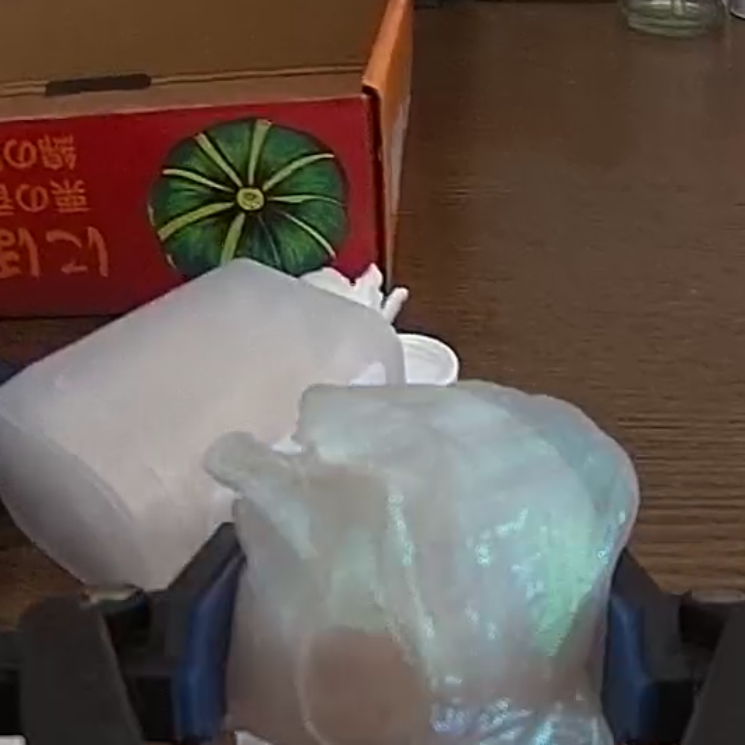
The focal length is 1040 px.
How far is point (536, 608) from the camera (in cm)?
11.0
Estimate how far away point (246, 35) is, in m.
0.459
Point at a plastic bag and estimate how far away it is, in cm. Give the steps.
Location: (431, 544)
Edges: (236, 611), (604, 598)
Size in the image = √((604 − 236)² + (611 − 598)²) = 368 px
Physical size ≈ 4.1 cm
Distance from the camera = focal length × physical size / size in the image = 1040 × 4.1 / 368 = 11.6 cm
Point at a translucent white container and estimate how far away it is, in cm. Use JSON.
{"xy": [99, 437], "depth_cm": 20.4}
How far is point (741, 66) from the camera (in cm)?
51.0
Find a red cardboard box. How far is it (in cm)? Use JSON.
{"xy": [52, 141], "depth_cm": 28.7}
